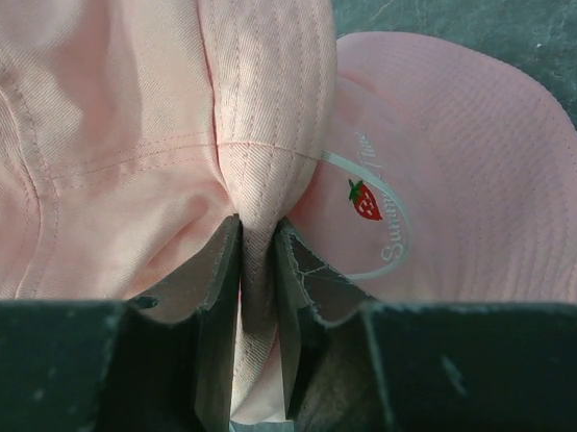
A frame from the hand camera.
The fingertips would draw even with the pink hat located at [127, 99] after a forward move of 1.6 in.
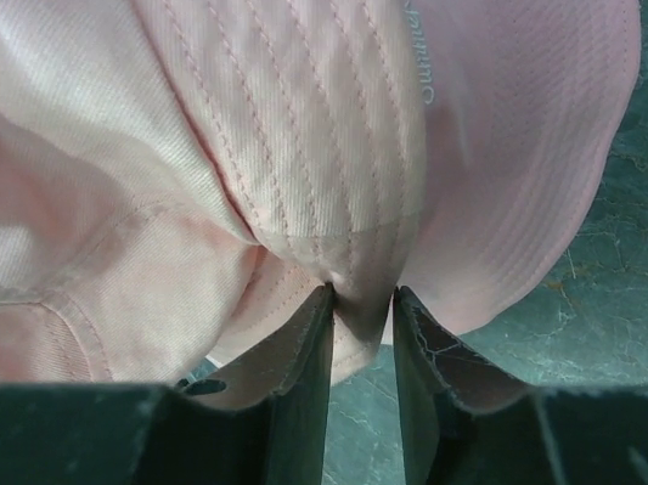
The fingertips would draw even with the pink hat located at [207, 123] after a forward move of 0.6 in.
